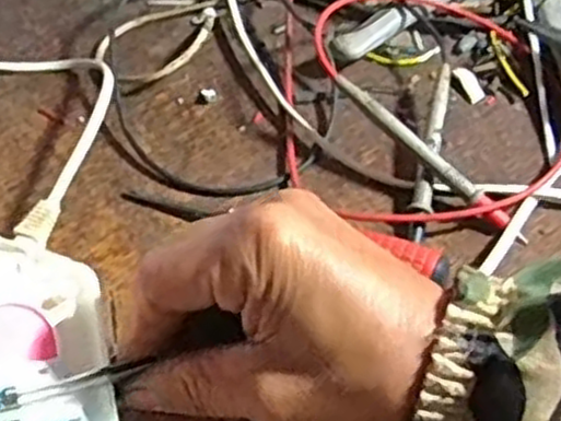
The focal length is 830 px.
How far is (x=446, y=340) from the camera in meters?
0.263

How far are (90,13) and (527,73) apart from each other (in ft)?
0.918

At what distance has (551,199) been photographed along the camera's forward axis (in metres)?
0.407

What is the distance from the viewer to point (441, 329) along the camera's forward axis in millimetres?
265

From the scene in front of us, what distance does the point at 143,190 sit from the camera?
43.9 cm

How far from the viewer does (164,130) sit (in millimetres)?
468

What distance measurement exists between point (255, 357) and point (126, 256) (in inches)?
6.13

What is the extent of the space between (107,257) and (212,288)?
16.1cm

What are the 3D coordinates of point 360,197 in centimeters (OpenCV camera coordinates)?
(4.2, -0.7, 42.3)

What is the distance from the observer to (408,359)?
0.264m

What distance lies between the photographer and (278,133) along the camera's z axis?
1.498 feet

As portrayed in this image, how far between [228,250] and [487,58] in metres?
0.272

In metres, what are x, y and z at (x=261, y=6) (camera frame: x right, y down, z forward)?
(-0.011, -0.132, 0.531)

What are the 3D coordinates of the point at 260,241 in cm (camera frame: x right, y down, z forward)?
(-0.6, 1.0, 26.1)

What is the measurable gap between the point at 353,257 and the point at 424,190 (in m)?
0.145

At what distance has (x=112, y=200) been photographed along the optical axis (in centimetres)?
43.9

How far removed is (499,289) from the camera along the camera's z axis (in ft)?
0.934
